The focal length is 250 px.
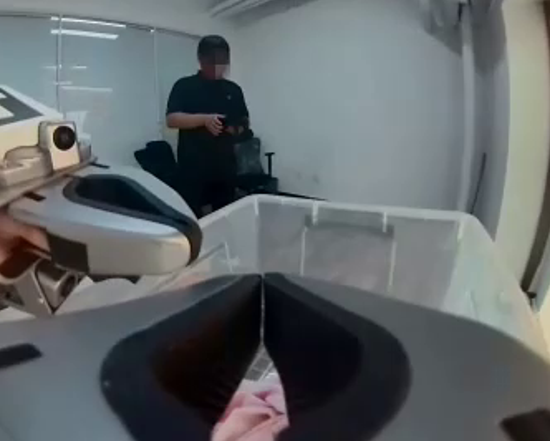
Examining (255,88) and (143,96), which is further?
(255,88)

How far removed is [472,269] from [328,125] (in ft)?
9.13

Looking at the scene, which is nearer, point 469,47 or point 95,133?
point 469,47

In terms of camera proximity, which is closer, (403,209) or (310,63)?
(403,209)

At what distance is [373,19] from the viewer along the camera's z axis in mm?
2007

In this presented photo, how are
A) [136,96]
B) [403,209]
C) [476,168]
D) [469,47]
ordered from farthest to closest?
[136,96]
[476,168]
[469,47]
[403,209]

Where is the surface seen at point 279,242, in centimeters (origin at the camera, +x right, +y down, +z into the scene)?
(0.9, 4.8, 54.9)

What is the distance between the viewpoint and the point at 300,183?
333.7cm

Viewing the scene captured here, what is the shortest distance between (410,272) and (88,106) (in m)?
2.92

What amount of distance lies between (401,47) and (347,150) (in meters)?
1.29

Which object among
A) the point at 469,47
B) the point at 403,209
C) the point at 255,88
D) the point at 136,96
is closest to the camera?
the point at 403,209

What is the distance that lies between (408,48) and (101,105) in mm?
3297

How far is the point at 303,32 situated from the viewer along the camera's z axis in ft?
8.13

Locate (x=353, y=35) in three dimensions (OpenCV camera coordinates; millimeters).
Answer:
(924, -1977, 2202)

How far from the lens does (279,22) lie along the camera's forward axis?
101.66 inches

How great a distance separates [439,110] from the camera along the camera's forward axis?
208.2 cm

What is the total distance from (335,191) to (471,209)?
60.54 inches

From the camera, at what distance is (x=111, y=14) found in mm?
1729

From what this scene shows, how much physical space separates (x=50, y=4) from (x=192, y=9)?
1.79m

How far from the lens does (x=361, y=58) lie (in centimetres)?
227.5

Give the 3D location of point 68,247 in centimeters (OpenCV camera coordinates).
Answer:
(-10.6, 2.0, 11.0)

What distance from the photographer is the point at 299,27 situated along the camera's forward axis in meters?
2.48

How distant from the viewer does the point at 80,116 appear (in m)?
1.96
